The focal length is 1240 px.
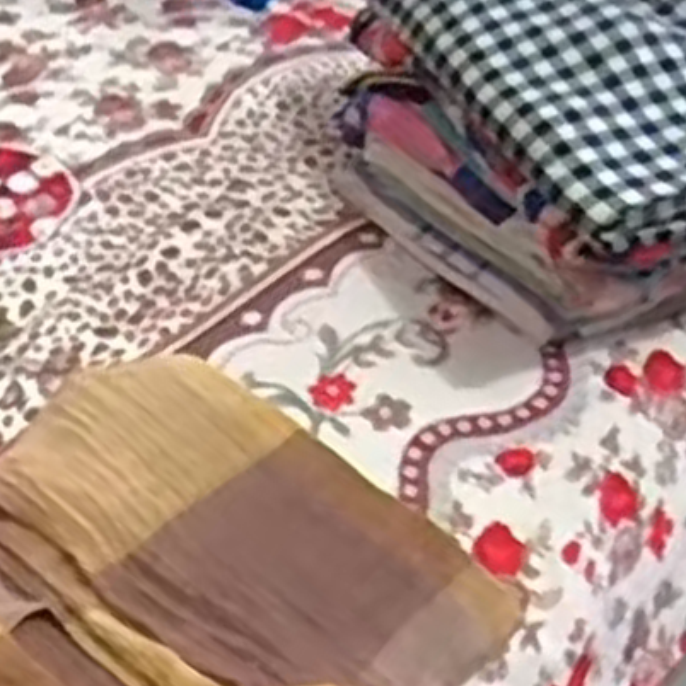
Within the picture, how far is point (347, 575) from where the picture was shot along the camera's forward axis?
0.52 meters

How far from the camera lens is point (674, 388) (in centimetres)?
62.0

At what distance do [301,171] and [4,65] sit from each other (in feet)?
0.75

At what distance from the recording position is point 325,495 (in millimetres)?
546

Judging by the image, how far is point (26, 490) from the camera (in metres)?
0.53

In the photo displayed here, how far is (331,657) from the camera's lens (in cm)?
48.9

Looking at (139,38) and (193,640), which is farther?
(139,38)

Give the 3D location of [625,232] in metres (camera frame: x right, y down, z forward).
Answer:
(0.126, -0.049, 0.550)

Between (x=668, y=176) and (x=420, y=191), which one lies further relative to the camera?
(x=420, y=191)

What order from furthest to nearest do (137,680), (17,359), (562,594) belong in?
(17,359)
(562,594)
(137,680)

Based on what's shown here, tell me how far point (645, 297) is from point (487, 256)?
0.09 m

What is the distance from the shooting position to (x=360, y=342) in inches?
24.89

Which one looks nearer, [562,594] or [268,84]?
[562,594]

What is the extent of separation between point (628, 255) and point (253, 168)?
10.59 inches

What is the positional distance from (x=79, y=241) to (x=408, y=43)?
0.697 ft

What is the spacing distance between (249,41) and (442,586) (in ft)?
1.57

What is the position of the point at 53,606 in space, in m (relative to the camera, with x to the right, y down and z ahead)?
(-0.116, 0.106, 0.499)

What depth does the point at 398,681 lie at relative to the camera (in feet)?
1.59

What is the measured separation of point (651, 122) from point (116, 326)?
28.7 cm

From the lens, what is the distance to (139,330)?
25.37 inches

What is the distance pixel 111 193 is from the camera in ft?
2.40

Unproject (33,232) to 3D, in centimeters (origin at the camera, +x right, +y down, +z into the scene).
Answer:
(-17.3, -6.1, 70.3)

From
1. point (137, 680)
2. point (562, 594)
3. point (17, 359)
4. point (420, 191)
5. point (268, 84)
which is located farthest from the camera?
point (268, 84)
